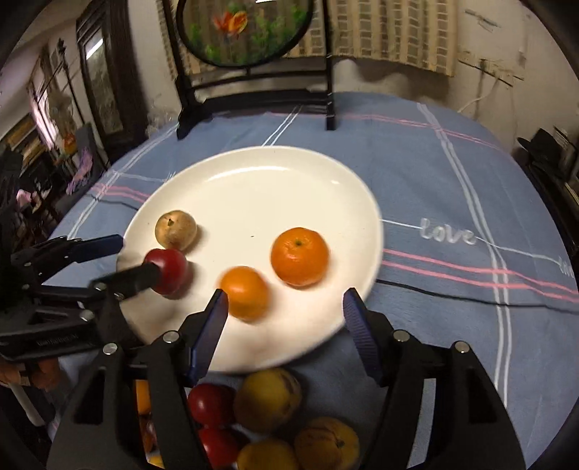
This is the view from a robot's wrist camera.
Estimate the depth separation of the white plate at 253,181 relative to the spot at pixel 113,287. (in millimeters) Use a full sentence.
The depth offset of the white plate at 253,181 relative to the spot at pixel 113,287 is 163 mm.
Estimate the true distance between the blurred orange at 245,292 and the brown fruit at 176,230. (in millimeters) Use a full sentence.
The blurred orange at 245,292 and the brown fruit at 176,230 sit about 101 mm from each other.
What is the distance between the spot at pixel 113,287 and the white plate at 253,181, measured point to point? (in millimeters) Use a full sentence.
The straight-line distance between the spot at pixel 113,287 and the white plate at 253,181 is 199 mm.
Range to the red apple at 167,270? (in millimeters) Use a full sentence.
From the viewpoint of this photo, the red apple at 167,270 is 161 mm away.
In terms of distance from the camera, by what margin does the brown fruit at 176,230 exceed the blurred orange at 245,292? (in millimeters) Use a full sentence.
Compared with the blurred orange at 245,292, the brown fruit at 176,230 is farther from the lens by 51 mm.
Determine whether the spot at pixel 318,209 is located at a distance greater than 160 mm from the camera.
Yes
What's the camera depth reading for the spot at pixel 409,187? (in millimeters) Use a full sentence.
The distance from the camera to the spot at pixel 409,187 comes out to 237 mm.
